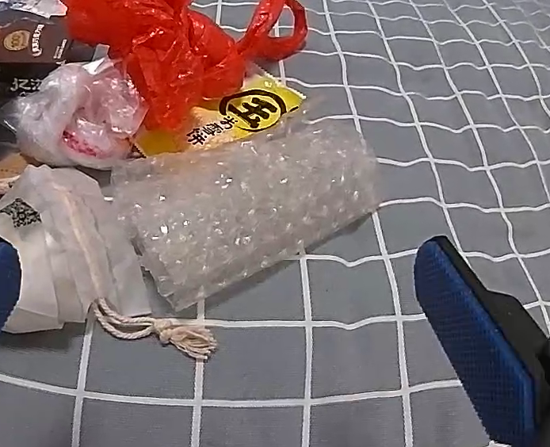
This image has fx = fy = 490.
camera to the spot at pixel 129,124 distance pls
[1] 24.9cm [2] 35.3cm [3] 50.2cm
1
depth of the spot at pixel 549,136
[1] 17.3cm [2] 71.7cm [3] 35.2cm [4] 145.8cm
3
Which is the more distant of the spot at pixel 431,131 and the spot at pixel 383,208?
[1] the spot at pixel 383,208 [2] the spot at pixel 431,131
2
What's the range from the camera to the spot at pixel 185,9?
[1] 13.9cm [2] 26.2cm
2
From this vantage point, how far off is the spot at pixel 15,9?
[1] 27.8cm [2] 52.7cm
1
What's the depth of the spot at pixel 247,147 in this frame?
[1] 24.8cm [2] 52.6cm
1
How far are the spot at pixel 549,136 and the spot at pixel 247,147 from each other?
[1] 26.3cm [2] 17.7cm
1
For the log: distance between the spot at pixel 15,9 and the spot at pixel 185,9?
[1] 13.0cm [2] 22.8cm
1
